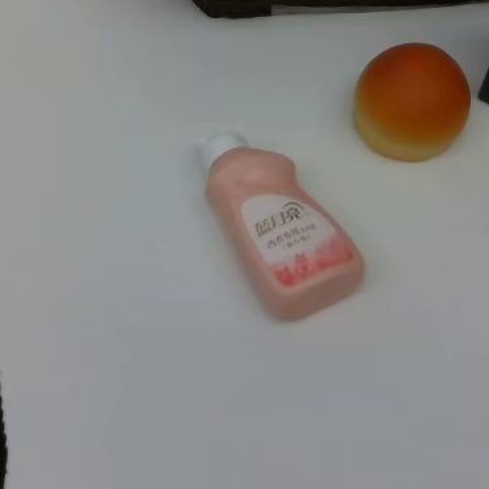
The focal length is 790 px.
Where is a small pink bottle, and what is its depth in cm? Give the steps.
Location: (282, 249)
Endpoints: (232, 243), (311, 199)
Span in the image = sqrt((311 - 232)^2 + (243 - 199)^2) = 90 px
True span ≈ 5.0 cm
Distance = focal length * true span / span in the image = 790 * 5.0 / 90 = 43.9 cm
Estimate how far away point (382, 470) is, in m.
0.372
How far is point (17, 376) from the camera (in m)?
0.398
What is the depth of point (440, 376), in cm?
39.9
